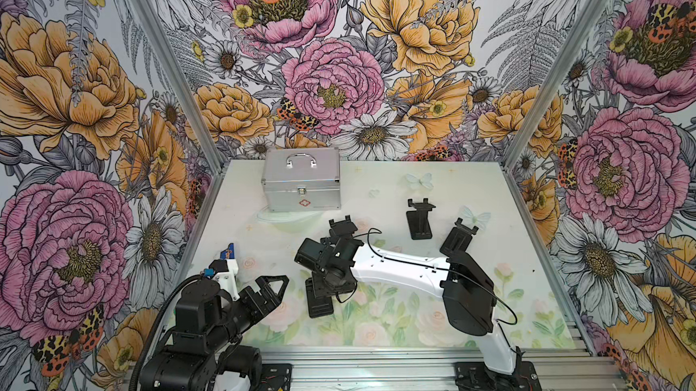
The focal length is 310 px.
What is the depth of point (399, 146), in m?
1.219
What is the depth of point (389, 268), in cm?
55.2
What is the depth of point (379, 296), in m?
0.894
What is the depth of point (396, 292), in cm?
90.3
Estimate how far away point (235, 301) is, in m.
0.584
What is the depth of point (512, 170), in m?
1.275
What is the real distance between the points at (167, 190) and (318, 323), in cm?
60.9
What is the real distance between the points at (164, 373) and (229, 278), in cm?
19.7
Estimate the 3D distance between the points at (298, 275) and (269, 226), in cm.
22.5
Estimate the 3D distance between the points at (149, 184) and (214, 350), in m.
0.585
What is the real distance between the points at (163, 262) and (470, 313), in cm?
87.3
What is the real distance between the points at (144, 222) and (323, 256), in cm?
54.1
